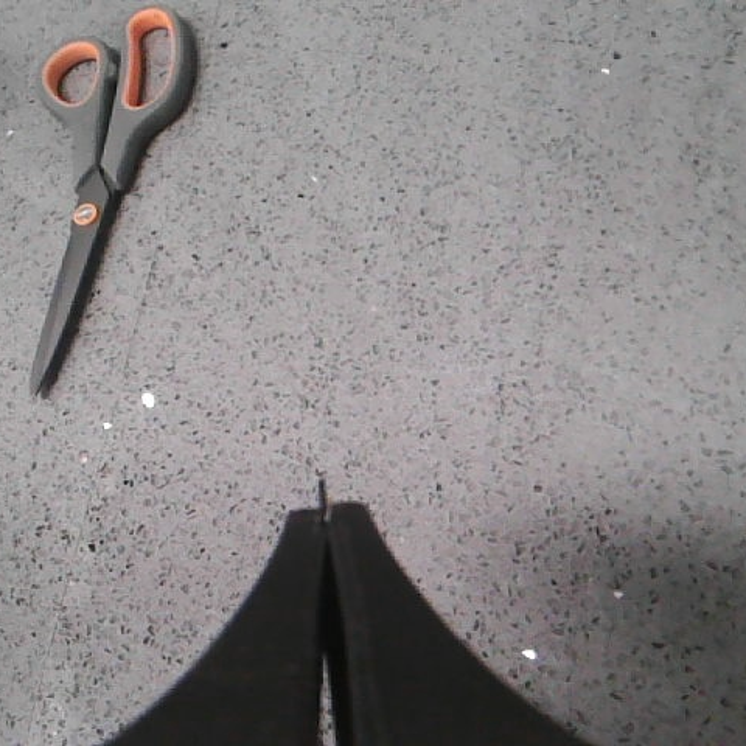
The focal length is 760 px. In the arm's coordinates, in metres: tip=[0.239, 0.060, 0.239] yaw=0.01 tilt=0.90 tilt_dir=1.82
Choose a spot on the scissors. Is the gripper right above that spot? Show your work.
Scissors: at (112, 123)
Spot straight below the gripper: (461, 660)
Gap right in the image: about -0.127 m
Gap up in the image: about 0.229 m
Image right, in the arm's axes = (cos(yaw), sin(yaw)) = (cos(0.01), sin(0.01)) = (1.000, 0.010)
Image up, in the arm's axes = (-sin(yaw), cos(yaw)) = (-0.010, 1.000)
Move = gap right * image right + gap up * image up = -0.127 * (1.000, 0.010) + 0.229 * (-0.010, 1.000) = (-0.129, 0.228) m
Target = tip + move = (0.239, 0.060) + (-0.129, 0.228) = (0.110, 0.288) m
Length of the move = sqrt((-0.129)^2 + 0.228^2) = 0.262 m
Lined up (within 0.02 m)? 0.262 >= 0.02, so no
